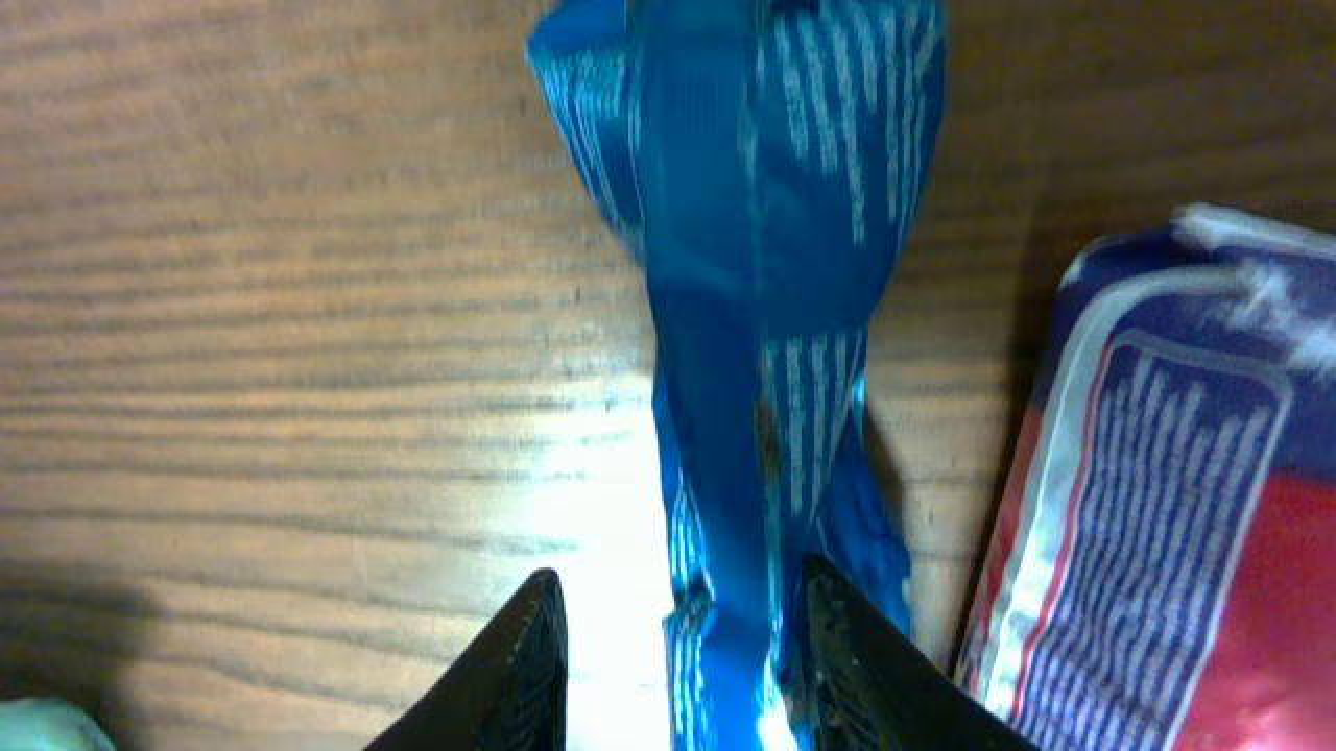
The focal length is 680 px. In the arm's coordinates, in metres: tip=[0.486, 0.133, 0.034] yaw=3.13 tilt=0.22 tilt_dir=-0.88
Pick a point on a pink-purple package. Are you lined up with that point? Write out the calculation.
Pink-purple package: at (1092, 637)
Where the gripper would land: (693, 491)
Gap right in the image ≈ 0.059 m
Gap up in the image ≈ -0.001 m
Image right, in the arm's axes = (cos(yaw), sin(yaw)) = (cos(3.13), sin(3.13)) = (-1.000, 0.012)
Image up, in the arm's axes = (-sin(yaw), cos(yaw)) = (-0.012, -1.000)
Move = gap right * image right + gap up * image up = 0.059 * (-1.000, 0.012) + (-0.001) * (-0.012, -1.000) = (-0.059, 0.002) m
New position = tip + move = (0.486, 0.133) + (-0.059, 0.002) = (0.427, 0.135) m
Distance to move = sqrt((-0.059)^2 + 0.002^2) = 0.059 m
Lined up (within 0.02 m)? 0.059 >= 0.02, so no
